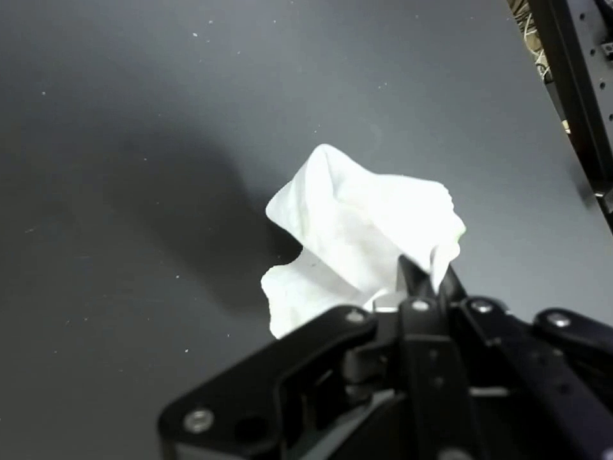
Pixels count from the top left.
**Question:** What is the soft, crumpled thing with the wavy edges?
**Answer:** A white cloth or tissue.

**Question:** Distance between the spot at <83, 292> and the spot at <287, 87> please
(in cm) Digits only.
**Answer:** 19

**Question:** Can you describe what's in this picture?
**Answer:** A black mechanical gripper with visible screws reaches in from the bottom and holds a crumpled piece of white, cloth-like material. Beneath it is a dark grey surface dotted with small light specks. At the upper right there is a black metal piece with holes in it, with some clutter beside it.

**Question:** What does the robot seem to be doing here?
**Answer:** It seems to be picking up or moving a piece of white, cloth-like material.

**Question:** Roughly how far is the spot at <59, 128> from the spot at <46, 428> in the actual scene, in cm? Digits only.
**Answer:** 20

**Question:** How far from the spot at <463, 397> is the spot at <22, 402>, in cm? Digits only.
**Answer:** 33

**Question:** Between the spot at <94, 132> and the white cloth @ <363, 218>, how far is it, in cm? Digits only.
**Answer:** 20

